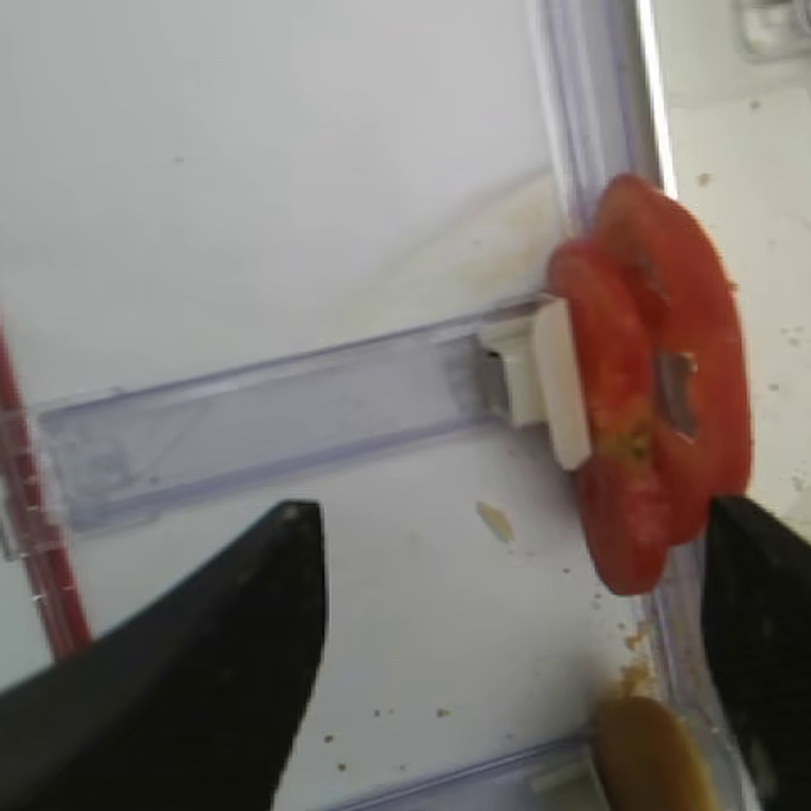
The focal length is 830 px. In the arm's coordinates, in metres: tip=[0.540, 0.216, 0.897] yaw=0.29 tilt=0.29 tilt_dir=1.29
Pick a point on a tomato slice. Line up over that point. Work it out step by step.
Tomato slice: at (622, 497)
Going straight down, the gripper lands at: (443, 407)
Error right in the image ≈ 0.038 m
Error up in the image ≈ -0.013 m
Image right, in the arm's axes = (cos(yaw), sin(yaw)) = (cos(0.29), sin(0.29)) = (0.958, 0.286)
Image up, in the arm's axes = (-sin(yaw), cos(yaw)) = (-0.286, 0.958)
Move = error right * image right + error up * image up = 0.038 * (0.958, 0.286) + (-0.013) * (-0.286, 0.958) = (0.040, -0.002) m
Target = tip + move = (0.540, 0.216) + (0.040, -0.002) = (0.580, 0.214) m
Length of the move = sqrt(0.040^2 + (-0.002)^2) = 0.040 m
Already lined up (within 0.02 m)? 0.040 >= 0.02, so no
